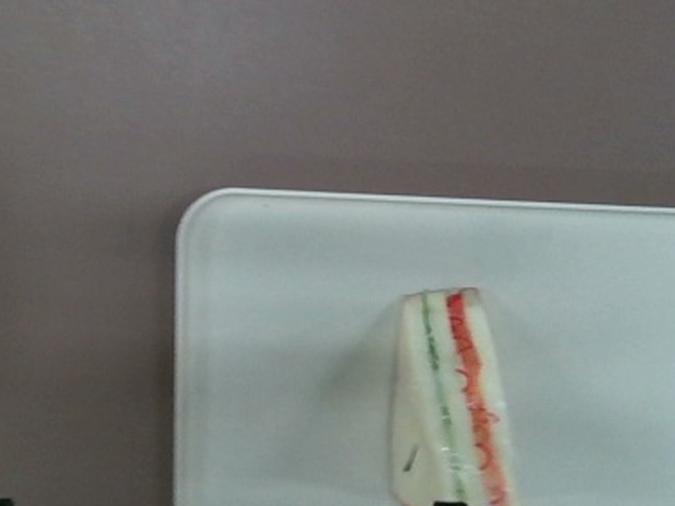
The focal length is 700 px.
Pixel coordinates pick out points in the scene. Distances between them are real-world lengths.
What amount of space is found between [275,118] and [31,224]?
16.1 cm

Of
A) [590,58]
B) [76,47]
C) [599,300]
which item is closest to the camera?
[76,47]

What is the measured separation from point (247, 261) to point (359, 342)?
0.293ft

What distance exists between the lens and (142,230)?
1.379 ft

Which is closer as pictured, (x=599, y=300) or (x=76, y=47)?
(x=76, y=47)

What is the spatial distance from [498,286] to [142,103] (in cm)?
24.6

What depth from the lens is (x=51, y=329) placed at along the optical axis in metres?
0.426

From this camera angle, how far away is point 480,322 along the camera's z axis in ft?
1.437

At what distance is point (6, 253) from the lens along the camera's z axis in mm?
413

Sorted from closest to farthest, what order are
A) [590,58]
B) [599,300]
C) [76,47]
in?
[76,47] → [590,58] → [599,300]

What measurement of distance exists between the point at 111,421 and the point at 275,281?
0.470 ft

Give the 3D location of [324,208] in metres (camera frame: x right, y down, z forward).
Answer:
(-0.008, -0.027, 0.430)

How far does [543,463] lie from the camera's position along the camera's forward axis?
0.485m

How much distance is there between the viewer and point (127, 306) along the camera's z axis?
429mm

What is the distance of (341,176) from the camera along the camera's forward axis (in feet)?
1.403

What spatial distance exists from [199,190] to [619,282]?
0.272 m

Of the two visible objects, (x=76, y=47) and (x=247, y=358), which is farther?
(x=247, y=358)

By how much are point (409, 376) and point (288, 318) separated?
3.28 inches

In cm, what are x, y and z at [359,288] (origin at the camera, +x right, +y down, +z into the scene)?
(1.3, 2.2, 44.3)

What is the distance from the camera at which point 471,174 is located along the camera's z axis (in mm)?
436

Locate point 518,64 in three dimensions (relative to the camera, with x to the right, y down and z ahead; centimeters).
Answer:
(10.5, -11.0, 42.5)

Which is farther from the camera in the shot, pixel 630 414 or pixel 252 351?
pixel 630 414

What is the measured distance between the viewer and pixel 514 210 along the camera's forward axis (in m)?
0.444
